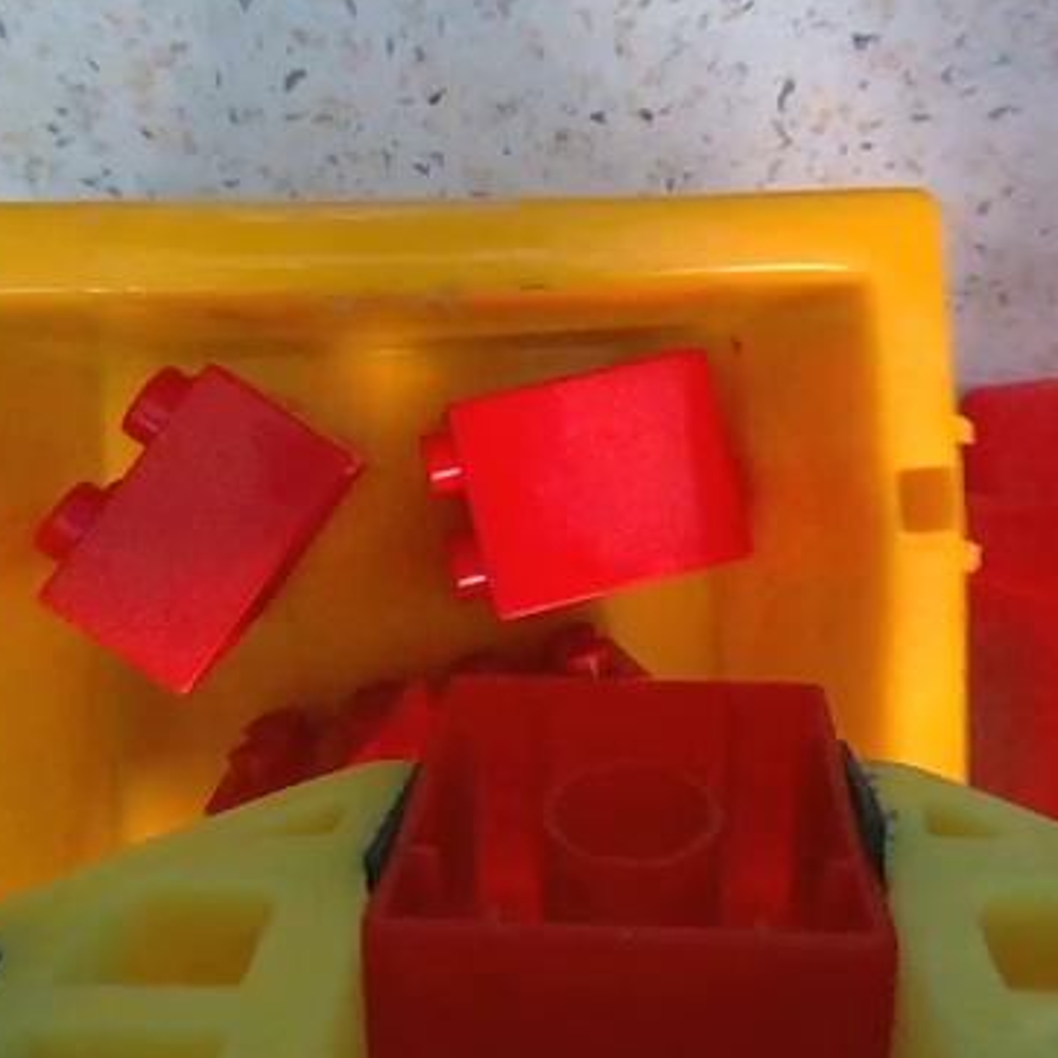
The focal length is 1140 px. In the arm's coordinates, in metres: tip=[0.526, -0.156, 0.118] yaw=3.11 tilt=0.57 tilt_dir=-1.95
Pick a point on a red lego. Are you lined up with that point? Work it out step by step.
Red lego: pixel (176, 556)
Spot straight below the gripper: (629, 828)
Gap right in the picture ~ -0.042 m
Gap up in the picture ~ 0.020 m
Picture right, in the arm's axes = (cos(yaw), sin(yaw)) = (cos(3.11), sin(3.11)) = (-1.000, 0.032)
Picture up, in the arm's axes = (-sin(yaw), cos(yaw)) = (-0.032, -1.000)
Move = gap right * picture right + gap up * picture up = -0.042 * (-1.000, 0.032) + 0.020 * (-0.032, -1.000) = (0.041, -0.021) m
New position = tip + move = (0.526, -0.156) + (0.041, -0.021) = (0.567, -0.177) m
Distance to move = sqrt(0.041**2 + (-0.021)**2) = 0.046 m
Lined up (within 0.02 m)? 0.046 >= 0.02, so no
